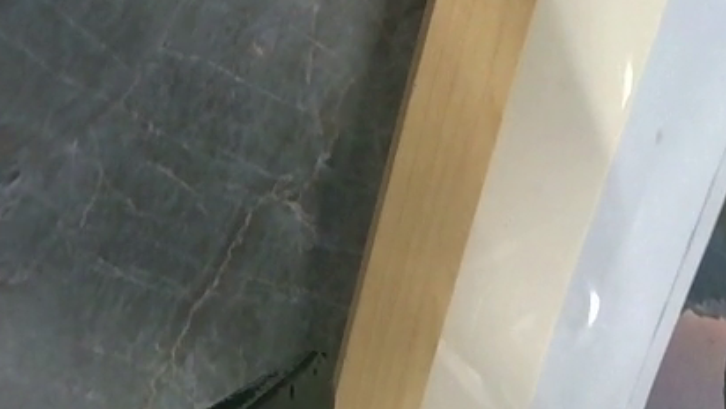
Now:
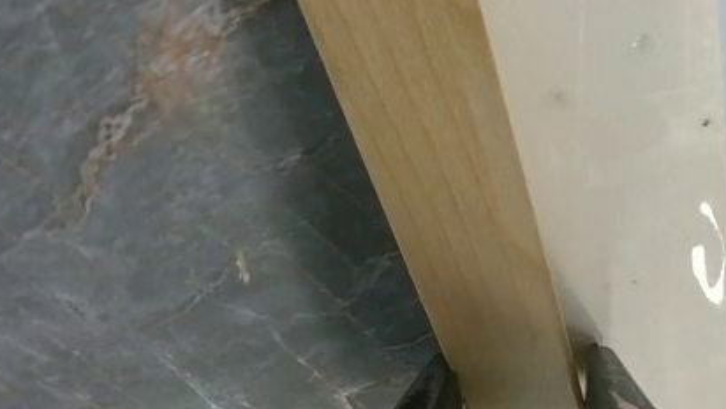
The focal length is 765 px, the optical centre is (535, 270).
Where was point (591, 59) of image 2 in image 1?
out of view
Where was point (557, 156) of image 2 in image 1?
out of view
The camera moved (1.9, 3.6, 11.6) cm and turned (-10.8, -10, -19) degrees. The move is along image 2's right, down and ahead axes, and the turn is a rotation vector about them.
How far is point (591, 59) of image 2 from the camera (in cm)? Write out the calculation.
In image 1: out of view, so can't triangulate
Depth by eye ≈ 11.0 cm
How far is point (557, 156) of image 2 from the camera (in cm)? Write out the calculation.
In image 1: out of view, so can't triangulate
Depth by eye ≈ 11.9 cm
